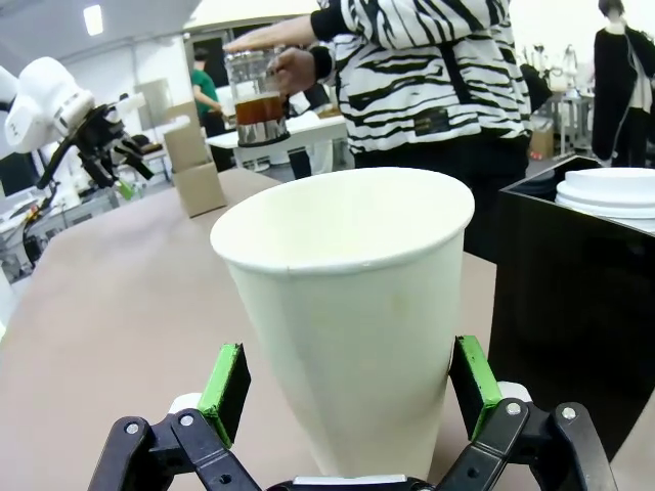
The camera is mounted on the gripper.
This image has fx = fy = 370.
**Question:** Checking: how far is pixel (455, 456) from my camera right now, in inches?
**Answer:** The depth is 7.5 inches.

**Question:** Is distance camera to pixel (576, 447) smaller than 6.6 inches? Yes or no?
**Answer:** Yes.

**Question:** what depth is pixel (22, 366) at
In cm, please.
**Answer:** The camera is 32.6 centimetres from pixel (22, 366).

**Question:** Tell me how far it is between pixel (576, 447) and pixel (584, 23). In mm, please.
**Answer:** Close to 6097 millimetres.

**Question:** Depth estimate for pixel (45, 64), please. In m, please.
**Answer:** Looks like 0.468 metres.

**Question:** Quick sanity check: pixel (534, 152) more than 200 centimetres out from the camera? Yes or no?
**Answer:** Yes.

